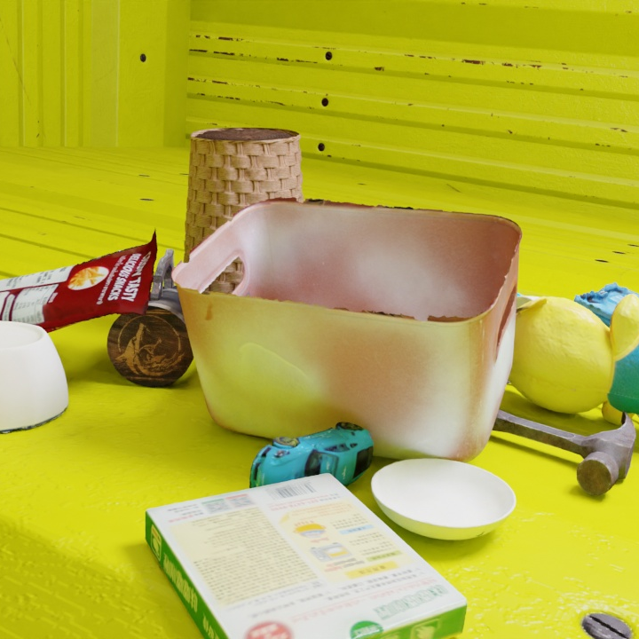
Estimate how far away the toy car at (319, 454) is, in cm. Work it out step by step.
Endpoints: (253, 459), (373, 456)
Actual size: about 8.8 cm
Size in pixels = sqrt((373 - 253)^2 + (459 - 456)^2) = 120 px
Focal length: about 810 px
Depth = focal length * actual size / size in pixels = 810 * 8.8 / 120 = 59.4 cm
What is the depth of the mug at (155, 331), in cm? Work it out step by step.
Endpoints: (159, 260), (181, 378)
Actual size: about 11.9 cm
Size in pixels = sqrt((181 - 159)^2 + (378 - 260)^2) = 120 px
Depth = focal length * actual size / size in pixels = 810 * 11.9 / 120 = 80.3 cm
